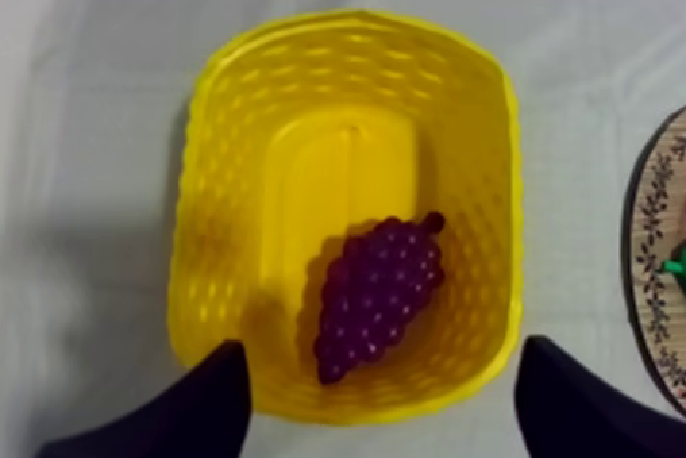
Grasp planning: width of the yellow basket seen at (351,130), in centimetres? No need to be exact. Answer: Approximately 19 cm
